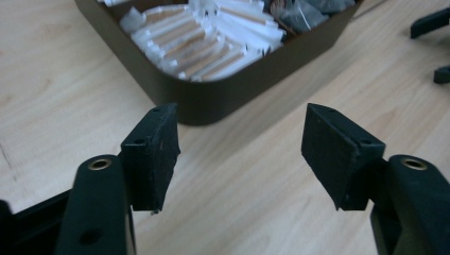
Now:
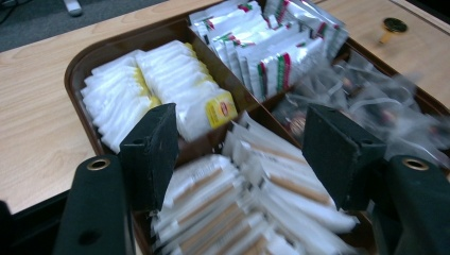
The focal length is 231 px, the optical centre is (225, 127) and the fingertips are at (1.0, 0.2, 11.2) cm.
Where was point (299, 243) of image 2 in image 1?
[242, 45]
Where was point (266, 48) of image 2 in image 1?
out of view
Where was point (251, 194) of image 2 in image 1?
[206, 17]
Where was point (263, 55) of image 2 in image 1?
out of view
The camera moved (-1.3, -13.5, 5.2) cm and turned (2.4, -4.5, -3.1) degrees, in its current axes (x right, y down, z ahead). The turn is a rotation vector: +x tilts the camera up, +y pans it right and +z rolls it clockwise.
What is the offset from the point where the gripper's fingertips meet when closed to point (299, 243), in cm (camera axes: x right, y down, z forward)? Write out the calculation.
Same point in image 1: (242, 45)
Lens distortion: small
Corrected for the turn = (242, 45) rotated by (-2.4, 4.5, 3.1) degrees = (264, 57)
Disparity in y = 57 - 243 = -186 px
Pixels from centre = 57 - 127 = -70 px
Depth = (focal length * move down - pixels from centre * move ahead) / disparity = (231 * (-13.5) - (-70) * 5.2) / (-186) = (-3118.5 - (-364)) / (-186) = -2754.5 / (-186) = 14.8 cm
Right of the camera = (x - centre x) * depth / focal length = (299 - 225) * 14.8 / 231 = 4.7 cm
Down from the camera = (y - centre y) * depth / focal length = (243 - 127) * 14.8 / 231 = 7.4 cm
From the fingertips = (right, down, depth) - fingertips = (4.7, 7.4, 14.8) - (1.0, 0.2, 11.2) = (3.7, 7.2, 3.6) cm
Between the fingers? no
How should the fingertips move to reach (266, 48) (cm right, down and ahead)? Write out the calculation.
Same point in image 1: out of view, so can't triangulate
Depth ≈ 21.6 cm
Right of the camera = (x - centre x) * depth / focal length = (266 - 225) * 21.6 / 231 = 3.8 cm
Down from the camera = (y - centre y) * depth / focal length = (48 - 127) * 21.6 / 231 = -7.4 cm
From the fingertips = (right, down, depth) - fingertips = (3.8, -7.4, 21.6) - (1.0, 0.2, 11.2) = (2.8, -7.6, 10.4) cm
Between the fingers? no
